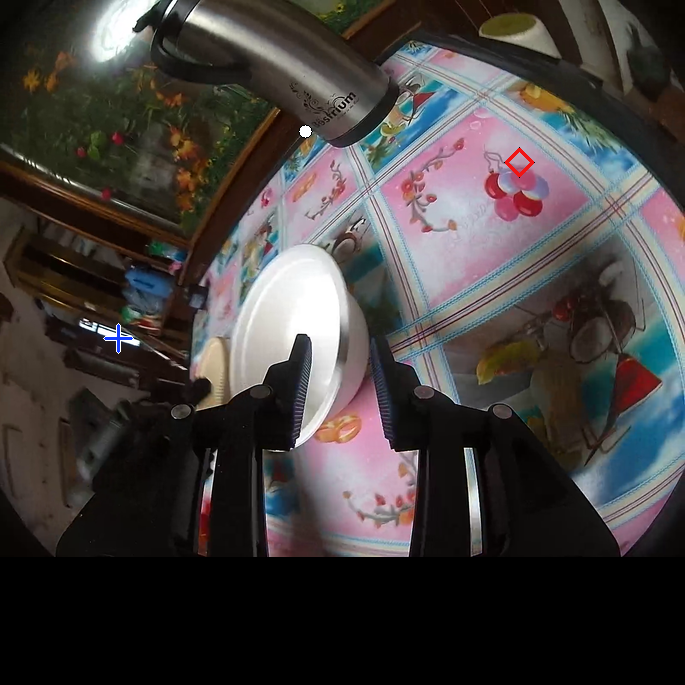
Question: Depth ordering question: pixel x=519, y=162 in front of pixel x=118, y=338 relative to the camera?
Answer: Yep

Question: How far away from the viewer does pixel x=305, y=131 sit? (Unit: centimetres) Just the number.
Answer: 42.3

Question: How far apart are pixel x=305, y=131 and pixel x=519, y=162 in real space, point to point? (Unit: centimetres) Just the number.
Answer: 39.4

